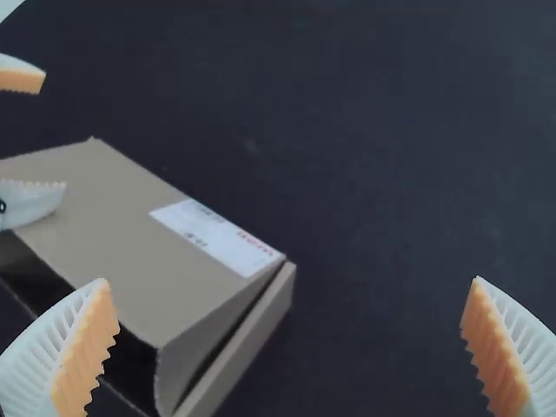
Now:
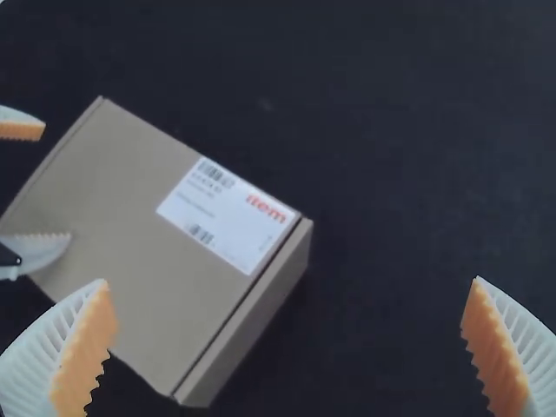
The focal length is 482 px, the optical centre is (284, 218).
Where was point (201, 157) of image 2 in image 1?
[188, 198]
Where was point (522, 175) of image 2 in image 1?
[502, 212]
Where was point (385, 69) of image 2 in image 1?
[368, 109]
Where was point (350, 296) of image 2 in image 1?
[332, 332]
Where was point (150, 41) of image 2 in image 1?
[140, 77]
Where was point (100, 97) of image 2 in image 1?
[91, 138]
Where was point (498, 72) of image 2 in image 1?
[481, 108]
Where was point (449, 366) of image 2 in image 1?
[428, 397]
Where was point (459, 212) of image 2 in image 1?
[438, 250]
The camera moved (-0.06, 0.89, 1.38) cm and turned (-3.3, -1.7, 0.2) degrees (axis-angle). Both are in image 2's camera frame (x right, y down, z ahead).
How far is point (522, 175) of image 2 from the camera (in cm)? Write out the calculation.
Match in image 1: (502, 212)
Lens distortion: too large to triangulate
Depth: about 38.9 cm
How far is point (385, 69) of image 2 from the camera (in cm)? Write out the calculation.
Match in image 1: (368, 109)
Lens distortion: too large to triangulate
Depth: about 43.8 cm
